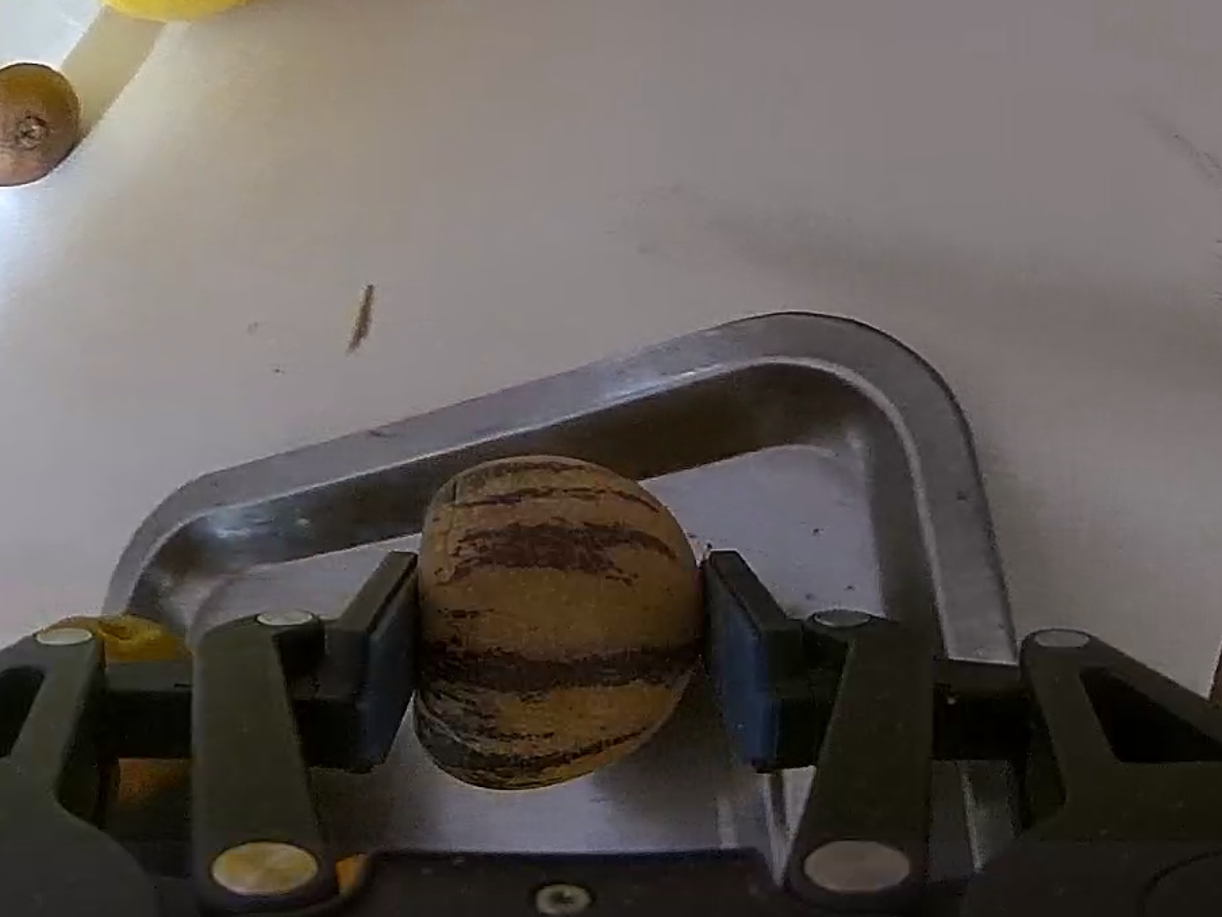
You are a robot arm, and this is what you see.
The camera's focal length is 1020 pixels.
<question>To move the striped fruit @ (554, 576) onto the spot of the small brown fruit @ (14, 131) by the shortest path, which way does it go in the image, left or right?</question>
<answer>left</answer>
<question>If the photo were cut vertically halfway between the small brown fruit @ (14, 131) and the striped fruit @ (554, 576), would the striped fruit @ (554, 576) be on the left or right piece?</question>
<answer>right</answer>
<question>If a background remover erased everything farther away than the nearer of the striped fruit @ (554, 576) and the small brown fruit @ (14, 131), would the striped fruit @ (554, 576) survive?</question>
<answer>yes</answer>
